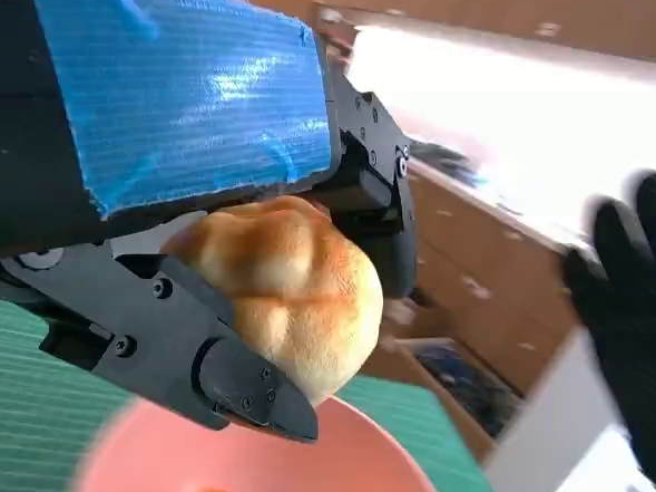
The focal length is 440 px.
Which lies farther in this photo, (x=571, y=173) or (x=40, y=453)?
(x=571, y=173)

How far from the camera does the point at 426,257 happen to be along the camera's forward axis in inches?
78.69

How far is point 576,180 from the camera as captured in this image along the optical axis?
1875 millimetres

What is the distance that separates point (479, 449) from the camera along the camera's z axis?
1.347 metres

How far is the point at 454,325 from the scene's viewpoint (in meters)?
1.825

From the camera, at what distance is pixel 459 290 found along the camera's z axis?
183.4cm

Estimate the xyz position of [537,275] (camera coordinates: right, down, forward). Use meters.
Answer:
(0.770, 0.107, 1.582)

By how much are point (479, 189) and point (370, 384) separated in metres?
1.761

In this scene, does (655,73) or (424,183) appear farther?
(424,183)

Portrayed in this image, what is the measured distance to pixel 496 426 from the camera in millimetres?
1397

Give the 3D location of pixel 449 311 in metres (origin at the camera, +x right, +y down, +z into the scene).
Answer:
(0.521, 0.282, 1.858)

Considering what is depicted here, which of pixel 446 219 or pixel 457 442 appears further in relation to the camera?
pixel 446 219

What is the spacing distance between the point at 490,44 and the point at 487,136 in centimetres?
44.2

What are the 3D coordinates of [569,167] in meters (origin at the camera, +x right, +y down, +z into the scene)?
(1.068, -0.344, 1.901)

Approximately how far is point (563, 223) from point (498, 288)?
495 millimetres

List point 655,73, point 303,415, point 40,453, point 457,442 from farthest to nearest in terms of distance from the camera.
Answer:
point 655,73, point 457,442, point 40,453, point 303,415

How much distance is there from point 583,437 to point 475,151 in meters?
1.765

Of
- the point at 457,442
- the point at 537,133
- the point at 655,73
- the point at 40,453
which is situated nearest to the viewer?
the point at 40,453

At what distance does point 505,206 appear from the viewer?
183.5 centimetres

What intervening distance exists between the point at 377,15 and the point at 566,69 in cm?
122.3

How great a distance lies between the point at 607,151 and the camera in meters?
1.781

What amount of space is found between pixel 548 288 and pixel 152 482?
5.167 feet

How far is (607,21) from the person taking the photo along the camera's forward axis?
4.988 feet
